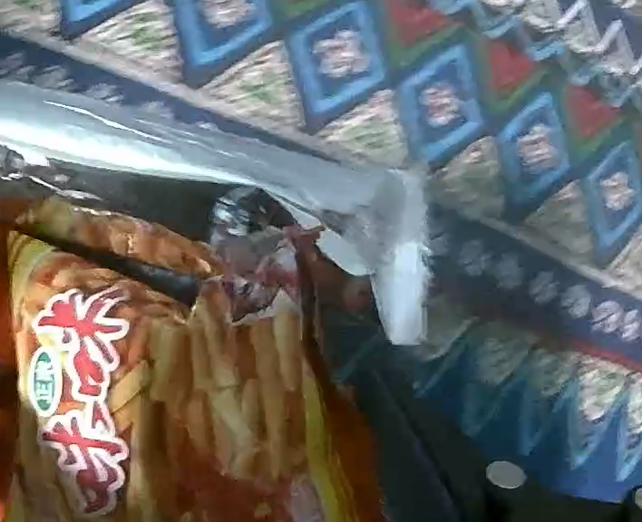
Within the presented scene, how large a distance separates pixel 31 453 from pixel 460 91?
0.152m

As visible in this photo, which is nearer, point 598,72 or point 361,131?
point 361,131

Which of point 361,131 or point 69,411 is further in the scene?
point 361,131

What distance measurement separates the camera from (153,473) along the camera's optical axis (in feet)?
0.305

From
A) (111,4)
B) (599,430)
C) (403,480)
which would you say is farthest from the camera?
(599,430)

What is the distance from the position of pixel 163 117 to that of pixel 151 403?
8.1 cm

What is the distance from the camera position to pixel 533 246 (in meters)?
0.169

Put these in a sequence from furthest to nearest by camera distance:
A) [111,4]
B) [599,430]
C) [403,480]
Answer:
[599,430] > [111,4] > [403,480]

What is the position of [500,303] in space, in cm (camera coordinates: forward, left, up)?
(16.4, -5.5, -1.3)

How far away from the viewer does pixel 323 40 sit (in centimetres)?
15.7

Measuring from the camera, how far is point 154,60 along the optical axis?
144 mm

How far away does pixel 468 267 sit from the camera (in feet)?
0.532

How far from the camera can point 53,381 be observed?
0.095 meters

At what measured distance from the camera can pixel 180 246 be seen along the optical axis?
4.43 inches

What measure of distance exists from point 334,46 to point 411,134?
0.034 m

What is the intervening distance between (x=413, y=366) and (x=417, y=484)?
0.231 ft

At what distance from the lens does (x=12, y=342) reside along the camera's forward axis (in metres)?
0.098

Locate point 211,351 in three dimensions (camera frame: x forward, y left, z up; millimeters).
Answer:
(104, 20, -17)

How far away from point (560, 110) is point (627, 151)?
0.033 m

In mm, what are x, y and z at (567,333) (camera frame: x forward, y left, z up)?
(169, -81, -24)

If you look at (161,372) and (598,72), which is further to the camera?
(598,72)

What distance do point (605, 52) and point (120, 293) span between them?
0.609ft

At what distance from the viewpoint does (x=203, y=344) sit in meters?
0.103
